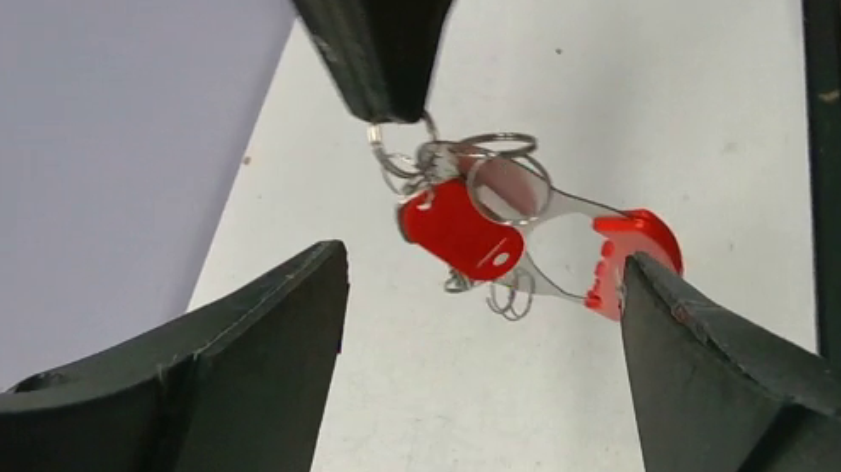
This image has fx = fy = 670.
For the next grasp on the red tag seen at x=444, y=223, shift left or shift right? left
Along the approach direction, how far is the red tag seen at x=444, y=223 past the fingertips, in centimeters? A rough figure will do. roughly 3 centimeters
